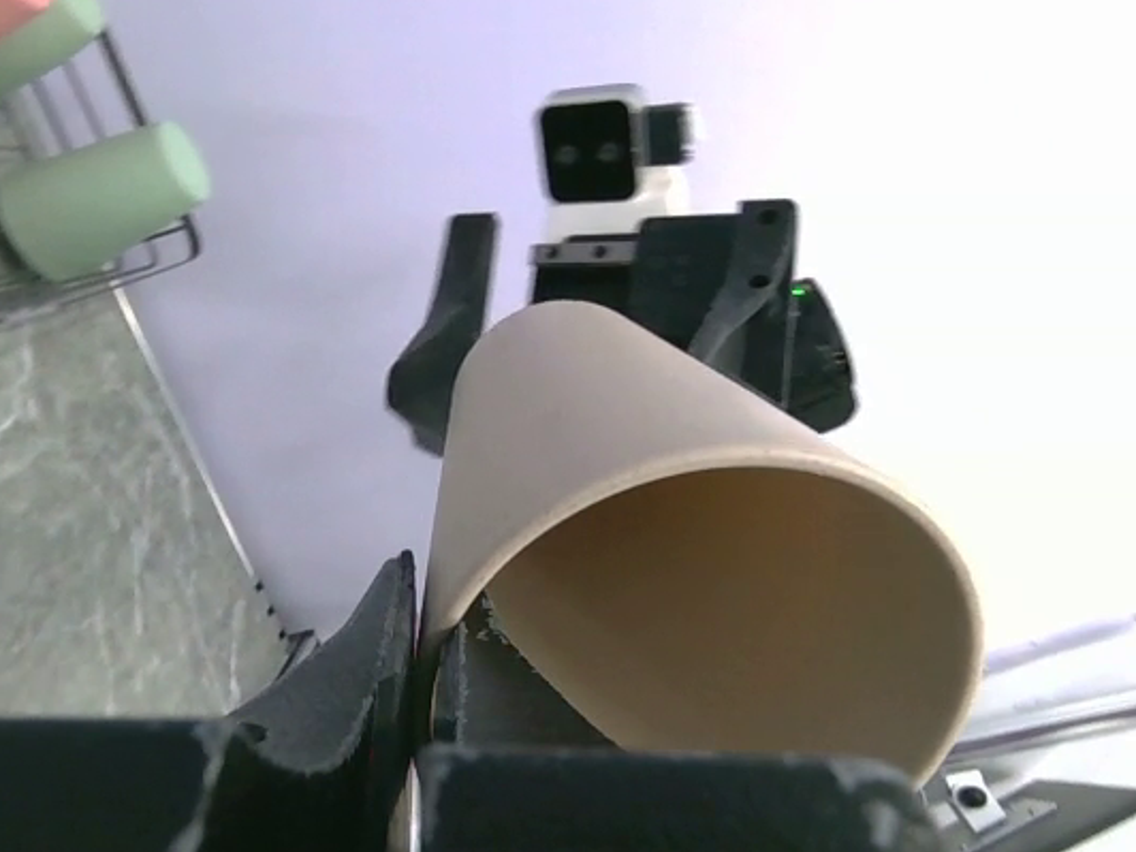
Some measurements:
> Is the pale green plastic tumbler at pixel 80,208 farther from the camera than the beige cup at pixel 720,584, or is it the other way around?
the pale green plastic tumbler
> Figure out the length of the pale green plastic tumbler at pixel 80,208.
149 millimeters
